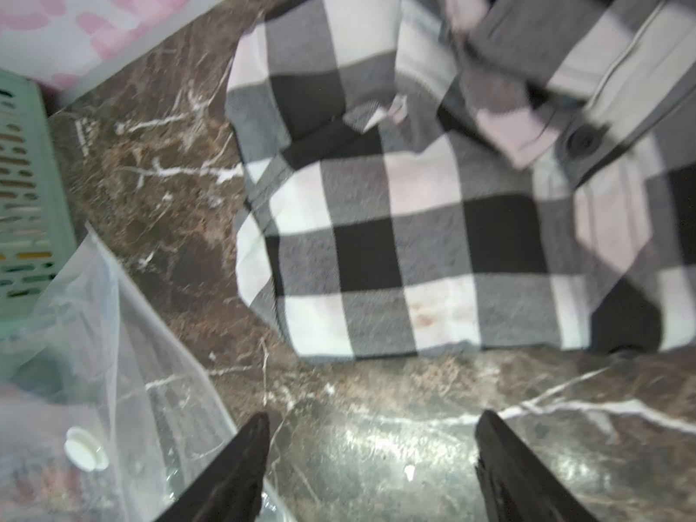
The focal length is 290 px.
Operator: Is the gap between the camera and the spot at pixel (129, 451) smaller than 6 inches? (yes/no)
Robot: No
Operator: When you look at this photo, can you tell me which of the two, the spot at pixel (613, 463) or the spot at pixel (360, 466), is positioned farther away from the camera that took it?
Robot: The spot at pixel (360, 466)
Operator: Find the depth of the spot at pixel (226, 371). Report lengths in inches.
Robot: 10.8 inches
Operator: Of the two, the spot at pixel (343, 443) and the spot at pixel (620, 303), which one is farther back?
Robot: The spot at pixel (343, 443)
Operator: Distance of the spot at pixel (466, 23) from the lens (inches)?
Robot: 5.0 inches
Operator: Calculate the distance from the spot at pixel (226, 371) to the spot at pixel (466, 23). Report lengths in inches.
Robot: 11.4 inches
